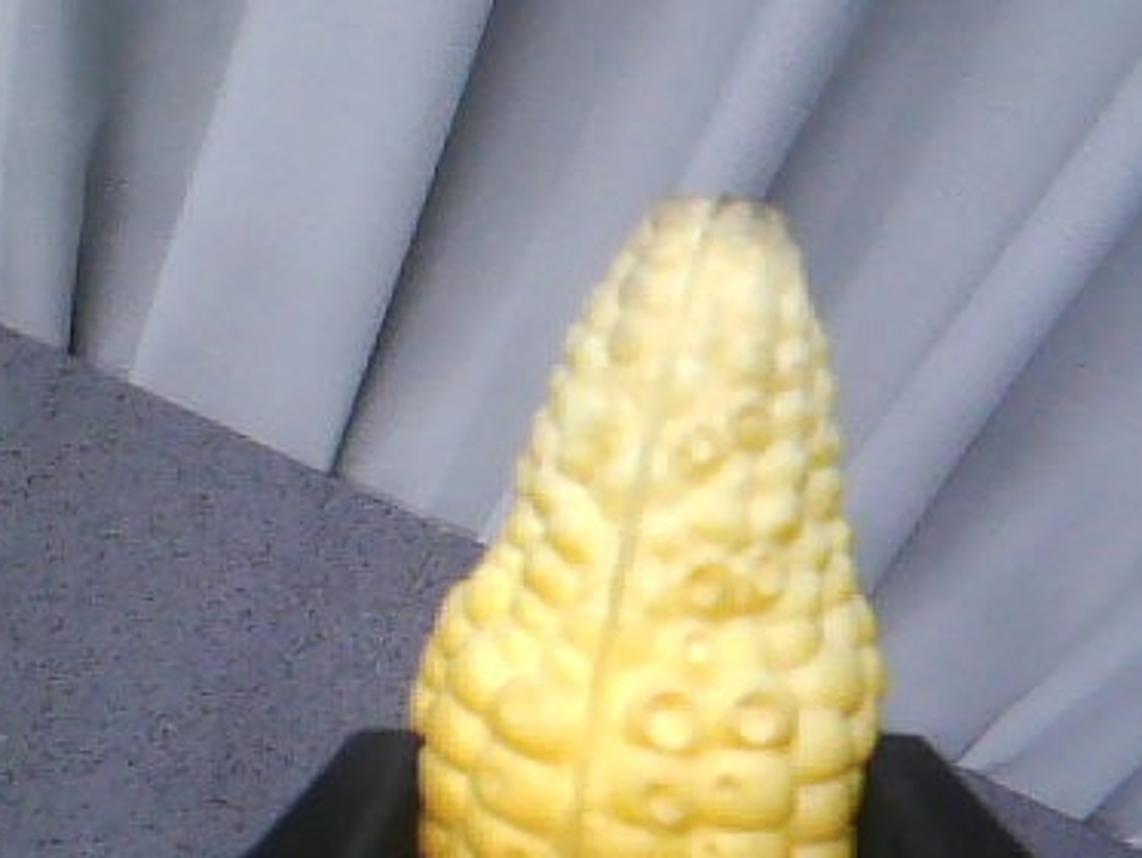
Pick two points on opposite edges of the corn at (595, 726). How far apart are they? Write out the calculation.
Physical span ≈ 3.4 cm
Edges: (414, 721), (873, 734)
Apparent span = √((873 − 414)² + (734 − 721)²) = 459 px
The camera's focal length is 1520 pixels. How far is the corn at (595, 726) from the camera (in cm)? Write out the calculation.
Distance from the camera = focal length × physical span / apparent span = 1520 × 3.4 / 459 = 11.3 cm
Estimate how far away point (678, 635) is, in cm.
10.6
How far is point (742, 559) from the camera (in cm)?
10.7
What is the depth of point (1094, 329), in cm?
59.2
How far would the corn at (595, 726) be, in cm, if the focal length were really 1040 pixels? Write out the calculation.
Distance from the camera = focal length × physical span / apparent span = 1040 × 3.4 / 459 = 7.7 cm
